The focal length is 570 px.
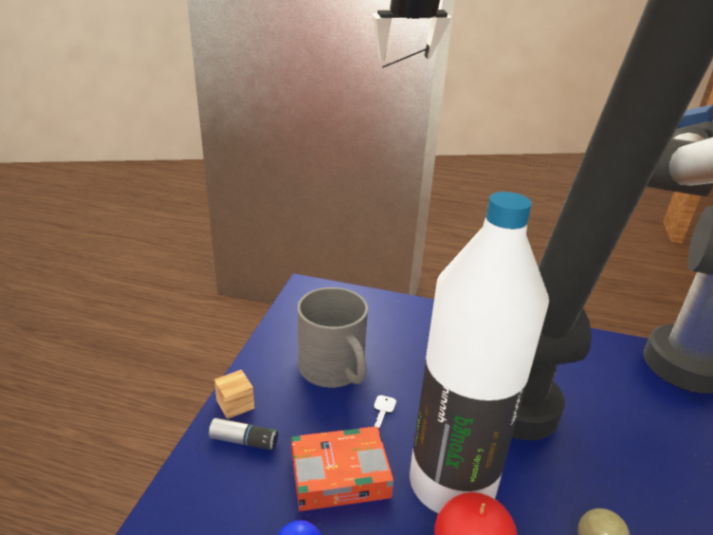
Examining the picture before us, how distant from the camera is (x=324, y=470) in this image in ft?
1.784

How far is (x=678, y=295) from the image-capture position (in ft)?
7.692

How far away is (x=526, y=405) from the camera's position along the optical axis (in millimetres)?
617

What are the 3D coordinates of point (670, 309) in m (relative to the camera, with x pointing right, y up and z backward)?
(1.246, -0.168, -2.254)

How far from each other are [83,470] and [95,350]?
0.504 m

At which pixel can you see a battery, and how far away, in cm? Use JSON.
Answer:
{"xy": [244, 433], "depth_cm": 58.9}

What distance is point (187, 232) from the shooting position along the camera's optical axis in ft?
8.575

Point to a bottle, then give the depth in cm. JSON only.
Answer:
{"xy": [478, 358], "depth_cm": 43.6}

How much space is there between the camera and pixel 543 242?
2.687m

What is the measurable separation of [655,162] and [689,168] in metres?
0.413

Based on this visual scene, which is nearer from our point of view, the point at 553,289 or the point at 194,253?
the point at 553,289

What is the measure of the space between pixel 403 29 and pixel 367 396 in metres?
1.190

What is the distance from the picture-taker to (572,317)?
0.546 meters

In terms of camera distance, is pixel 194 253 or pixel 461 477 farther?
pixel 194 253

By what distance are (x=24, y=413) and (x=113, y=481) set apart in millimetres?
408

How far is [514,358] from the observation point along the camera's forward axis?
17.18 inches

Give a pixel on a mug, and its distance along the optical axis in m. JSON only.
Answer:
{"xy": [332, 344], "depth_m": 0.645}

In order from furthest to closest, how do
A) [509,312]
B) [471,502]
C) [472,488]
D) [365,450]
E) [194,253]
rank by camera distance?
[194,253], [365,450], [472,488], [471,502], [509,312]

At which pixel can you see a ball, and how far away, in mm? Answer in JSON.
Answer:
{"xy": [603, 533], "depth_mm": 489}

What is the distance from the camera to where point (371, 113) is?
5.525 ft

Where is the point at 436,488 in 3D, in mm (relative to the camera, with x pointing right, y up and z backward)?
(75, -206, -526)
